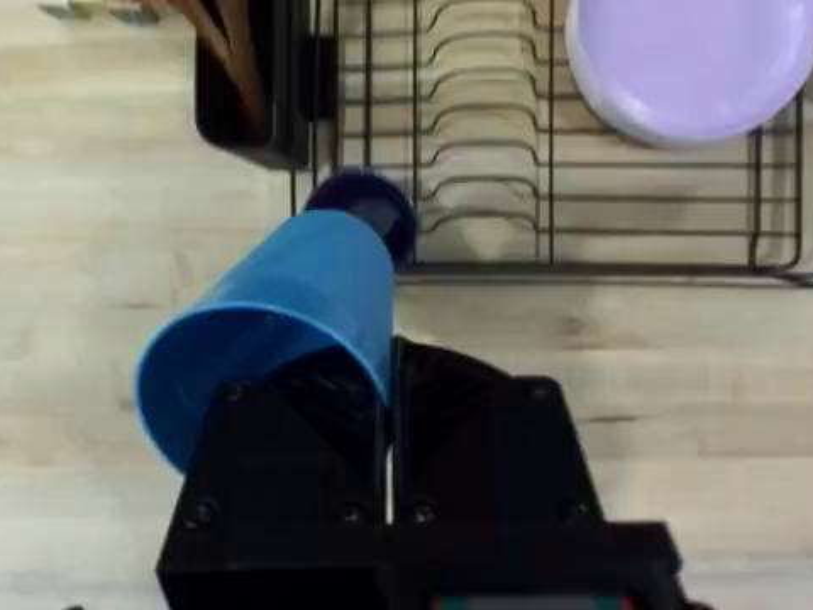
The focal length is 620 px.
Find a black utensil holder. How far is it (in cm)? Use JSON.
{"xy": [246, 85], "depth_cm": 41.0}
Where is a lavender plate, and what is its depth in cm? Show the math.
Position in the image: (695, 61)
Opposite edges: (573, 73), (810, 73)
Size in the image = 810 - 573 = 237 px
True size ≈ 16.3 cm
Depth = focal length × true size / size in the image = 620 × 16.3 / 237 = 42.6 cm
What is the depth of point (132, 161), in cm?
53.1
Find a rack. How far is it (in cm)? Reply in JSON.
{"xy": [595, 187], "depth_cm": 50.9}
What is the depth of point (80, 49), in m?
0.533
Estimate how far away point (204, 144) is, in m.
0.527
